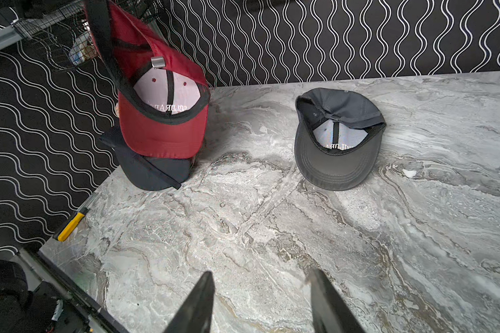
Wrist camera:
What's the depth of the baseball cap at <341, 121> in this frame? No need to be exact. The depth is 52 cm.
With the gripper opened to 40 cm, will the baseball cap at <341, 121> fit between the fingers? Yes
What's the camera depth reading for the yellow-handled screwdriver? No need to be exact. Looks like 57 cm.
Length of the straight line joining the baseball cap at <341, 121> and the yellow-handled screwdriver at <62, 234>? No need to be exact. ~75 cm
